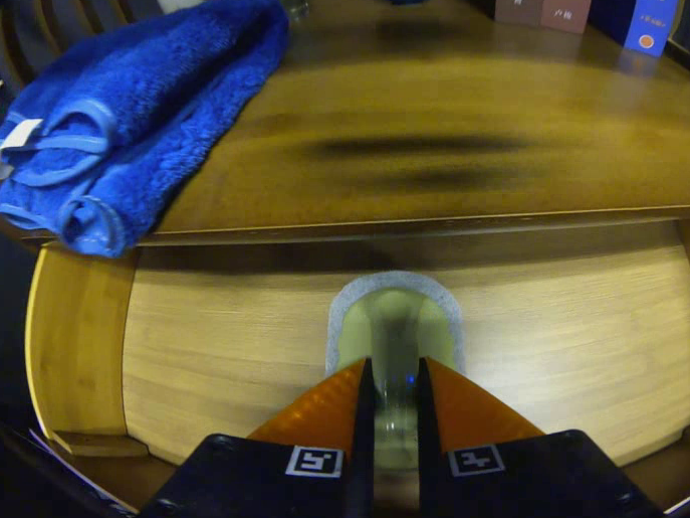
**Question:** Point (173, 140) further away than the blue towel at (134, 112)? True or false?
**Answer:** True.

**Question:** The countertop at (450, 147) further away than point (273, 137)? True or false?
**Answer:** False.

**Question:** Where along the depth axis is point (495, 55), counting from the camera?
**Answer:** Roughly 133 mm.

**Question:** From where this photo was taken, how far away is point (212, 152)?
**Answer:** Roughly 136 mm.

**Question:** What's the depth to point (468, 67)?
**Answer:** Roughly 131 mm.

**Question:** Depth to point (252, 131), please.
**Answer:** Roughly 136 mm.

